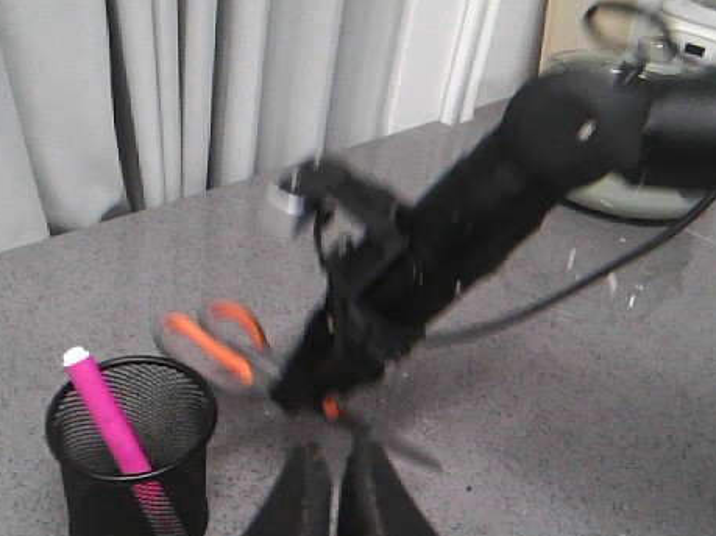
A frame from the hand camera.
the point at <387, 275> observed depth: 15.5 in
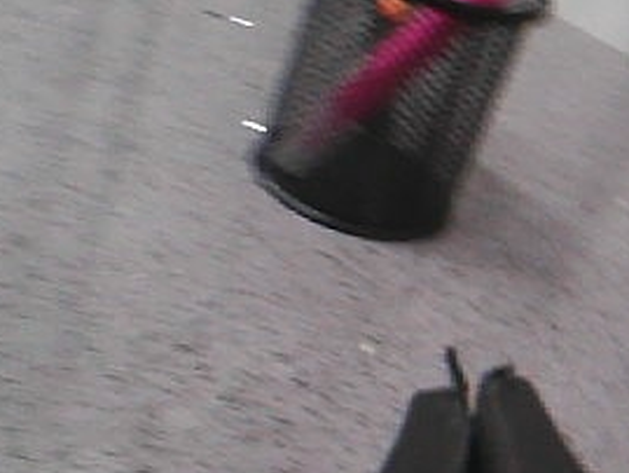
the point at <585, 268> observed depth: 17.4 in
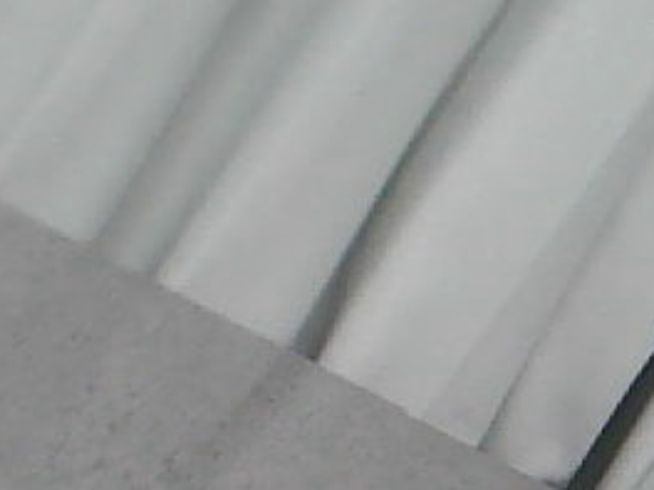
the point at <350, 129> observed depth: 26.4 in
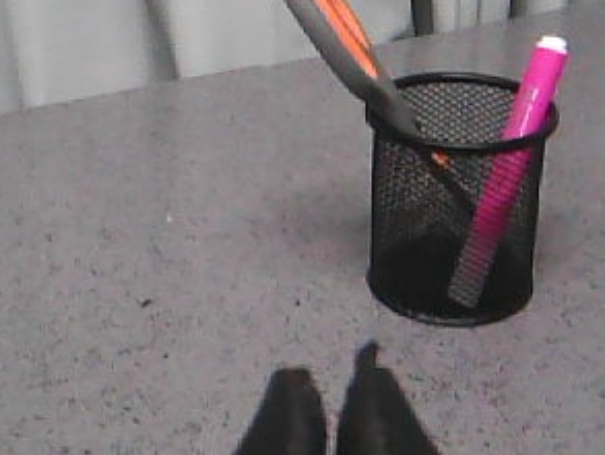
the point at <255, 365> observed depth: 17.7 in
